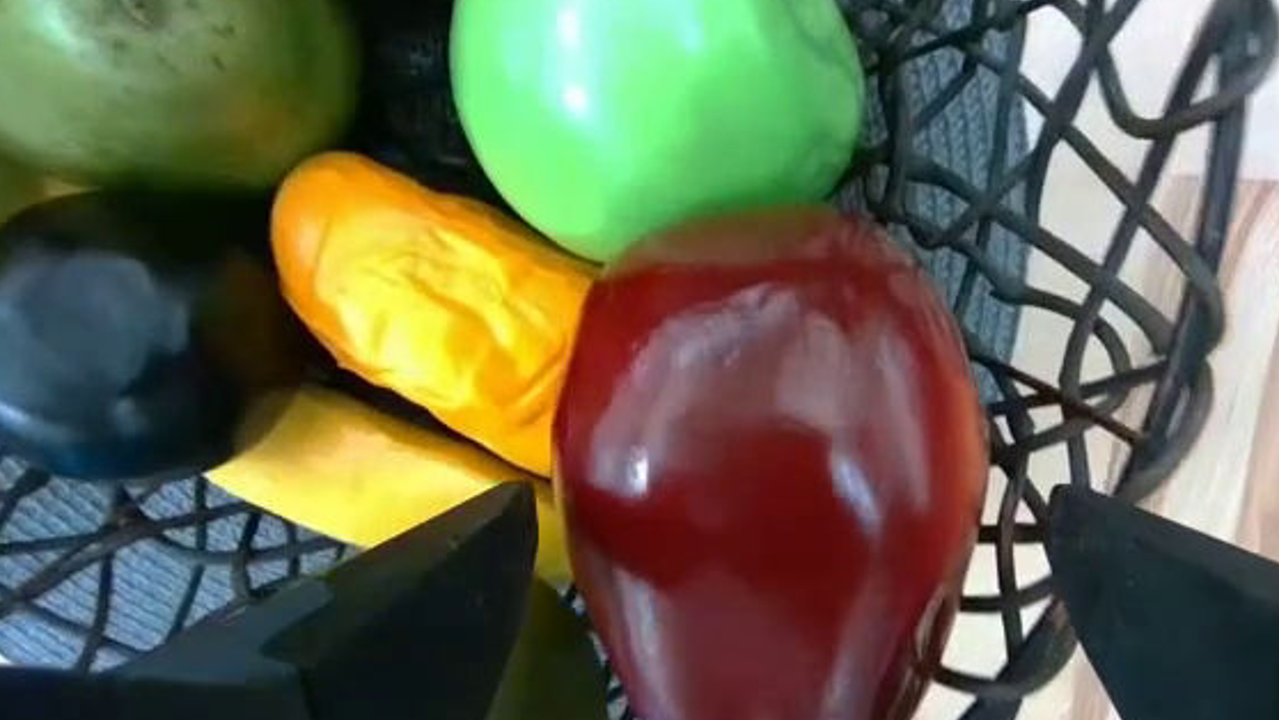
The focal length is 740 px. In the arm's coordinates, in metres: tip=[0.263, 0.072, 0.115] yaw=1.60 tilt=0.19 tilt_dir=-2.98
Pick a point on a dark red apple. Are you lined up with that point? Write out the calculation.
Dark red apple: at (769, 471)
Where the gripper would land: (797, 514)
Gap right in the image ≈ -0.005 m
Gap up in the image ≈ 0.009 m
Image right, in the arm's axes = (cos(yaw), sin(yaw)) = (cos(1.60), sin(1.60)) = (-0.029, 1.000)
Image up, in the arm's axes = (-sin(yaw), cos(yaw)) = (-1.000, -0.029)
Move = gap right × image right + gap up × image up = -0.005 × (-0.029, 1.000) + 0.009 × (-1.000, -0.029) = (-0.009, -0.005) m
New position = tip + move = (0.263, 0.072) + (-0.009, -0.005) = (0.254, 0.067) m
Distance to move = √((-0.009)² + (-0.005)²) = 0.010 m
Lined up (within 0.02 m)? 0.010 < 0.02, so yes
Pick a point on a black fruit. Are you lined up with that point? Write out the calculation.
Black fruit: at (104, 342)
Where the gripper would land: (797, 514)
Gap right in the image ≈ -0.124 m
Gap up in the image ≈ 0.024 m
Image right, in the arm's axes = (cos(yaw), sin(yaw)) = (cos(1.60), sin(1.60)) = (-0.029, 1.000)
Image up, in the arm's axes = (-sin(yaw), cos(yaw)) = (-1.000, -0.029)
Move = gap right × image right + gap up × image up = -0.124 × (-0.029, 1.000) + 0.024 × (-1.000, -0.029) = (-0.020, -0.125) m
New position = tip + move = (0.263, 0.072) + (-0.020, -0.125) = (0.243, -0.053) m
Distance to move = √((-0.020)² + (-0.125)²) = 0.127 m
Lined up (within 0.02 m)? 0.127 ≥ 0.02, so no
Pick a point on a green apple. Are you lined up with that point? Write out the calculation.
Green apple: at (642, 92)
Where the gripper would land: (797, 514)
Gap right in the image ≈ -0.024 m
Gap up in the image ≈ 0.064 m
Image right, in the arm's axes = (cos(yaw), sin(yaw)) = (cos(1.60), sin(1.60)) = (-0.029, 1.000)
Image up, in the arm's axes = (-sin(yaw), cos(yaw)) = (-1.000, -0.029)
Move = gap right × image right + gap up × image up = -0.024 × (-0.029, 1.000) + 0.064 × (-1.000, -0.029) = (-0.063, -0.026) m
New position = tip + move = (0.263, 0.072) + (-0.063, -0.026) = (0.200, 0.046) m
Distance to move = √((-0.063)² + (-0.026)²) = 0.068 m
Lined up (within 0.02 m)? 0.068 ≥ 0.02, so no
